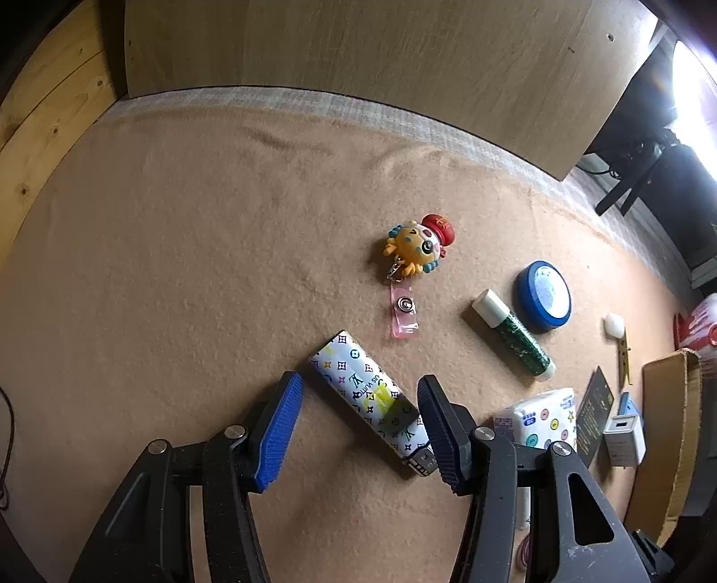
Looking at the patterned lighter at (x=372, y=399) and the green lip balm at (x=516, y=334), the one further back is the green lip balm.
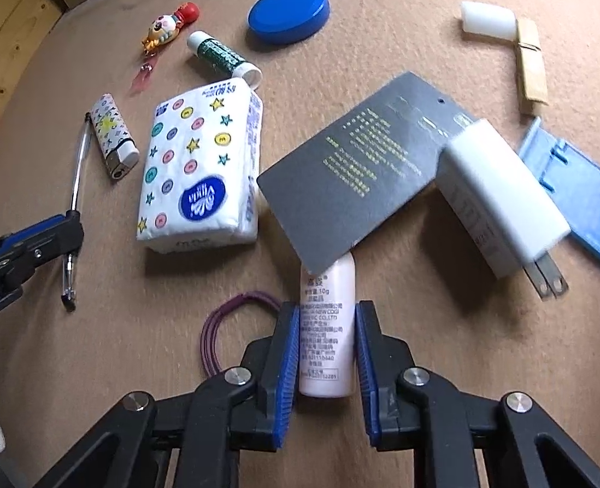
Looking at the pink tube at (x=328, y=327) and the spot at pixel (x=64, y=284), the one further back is the spot at pixel (x=64, y=284).
